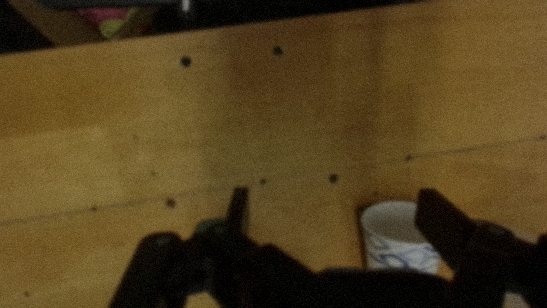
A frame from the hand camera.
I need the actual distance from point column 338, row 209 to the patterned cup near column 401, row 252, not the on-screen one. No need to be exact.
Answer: 7 cm
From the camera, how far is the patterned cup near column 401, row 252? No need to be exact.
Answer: 26 cm
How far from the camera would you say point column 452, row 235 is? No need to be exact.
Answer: 13 cm
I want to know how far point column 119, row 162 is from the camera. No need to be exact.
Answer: 29 cm
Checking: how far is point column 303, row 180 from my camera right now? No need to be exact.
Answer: 31 cm
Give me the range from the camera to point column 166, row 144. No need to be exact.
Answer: 29 cm
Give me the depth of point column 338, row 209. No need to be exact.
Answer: 32 cm
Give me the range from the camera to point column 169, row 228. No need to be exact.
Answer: 31 cm
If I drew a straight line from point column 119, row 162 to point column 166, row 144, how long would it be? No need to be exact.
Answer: 5 cm
